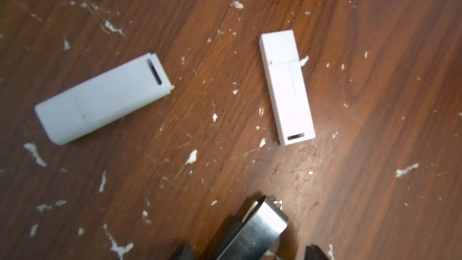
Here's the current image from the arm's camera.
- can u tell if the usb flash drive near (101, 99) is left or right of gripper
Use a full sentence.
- Relative to the end effector, the usb flash drive near (101, 99) falls on the left.
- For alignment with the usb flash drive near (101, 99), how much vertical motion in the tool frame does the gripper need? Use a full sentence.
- In the gripper's frame, the usb flash drive near (101, 99) sits relative to its pointing line, up or down, at 63 millimetres up.
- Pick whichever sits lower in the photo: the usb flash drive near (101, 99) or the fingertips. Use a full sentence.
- In the photo, the fingertips appear lower than the usb flash drive near (101, 99).
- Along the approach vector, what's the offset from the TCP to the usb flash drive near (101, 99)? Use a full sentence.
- Moving straight along its axis, the tool tip reaches the level of the usb flash drive near (101, 99) after 22 millimetres.
